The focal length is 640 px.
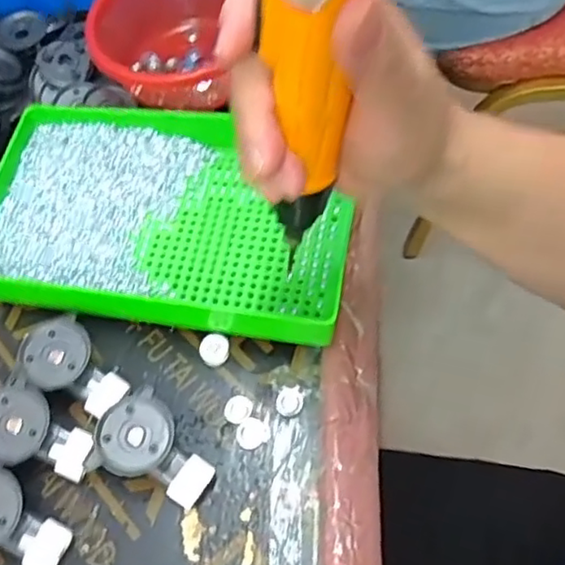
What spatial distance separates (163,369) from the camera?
39.0 centimetres

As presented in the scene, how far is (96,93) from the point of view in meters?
0.491

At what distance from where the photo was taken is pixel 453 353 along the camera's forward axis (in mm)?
1205

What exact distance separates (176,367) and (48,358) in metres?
0.078

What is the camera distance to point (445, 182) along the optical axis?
1.028ft

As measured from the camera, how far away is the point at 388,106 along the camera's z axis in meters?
0.255

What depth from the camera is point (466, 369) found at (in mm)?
1203

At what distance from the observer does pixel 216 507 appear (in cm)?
34.5

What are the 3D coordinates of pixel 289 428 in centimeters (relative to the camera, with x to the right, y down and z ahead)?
(0.3, 8.5, 36.7)

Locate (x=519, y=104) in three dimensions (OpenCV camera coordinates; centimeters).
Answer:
(30.9, -23.4, 92.2)

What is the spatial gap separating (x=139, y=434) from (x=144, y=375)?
0.057 meters

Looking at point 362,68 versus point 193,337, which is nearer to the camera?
point 362,68

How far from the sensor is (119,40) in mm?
532

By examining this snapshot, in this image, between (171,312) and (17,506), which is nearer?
(17,506)

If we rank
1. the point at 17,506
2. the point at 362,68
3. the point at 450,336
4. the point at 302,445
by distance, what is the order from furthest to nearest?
1. the point at 450,336
2. the point at 302,445
3. the point at 17,506
4. the point at 362,68

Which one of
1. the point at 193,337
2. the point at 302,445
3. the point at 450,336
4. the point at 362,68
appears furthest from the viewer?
the point at 450,336

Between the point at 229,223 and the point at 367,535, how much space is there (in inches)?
8.29

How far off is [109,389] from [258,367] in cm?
9.2

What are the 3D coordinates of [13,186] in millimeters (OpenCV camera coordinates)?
(-190, -68, 437)

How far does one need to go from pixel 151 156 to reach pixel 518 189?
0.783 ft

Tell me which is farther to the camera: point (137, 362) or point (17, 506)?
point (137, 362)

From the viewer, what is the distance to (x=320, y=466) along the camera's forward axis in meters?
0.350

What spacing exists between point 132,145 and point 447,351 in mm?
885
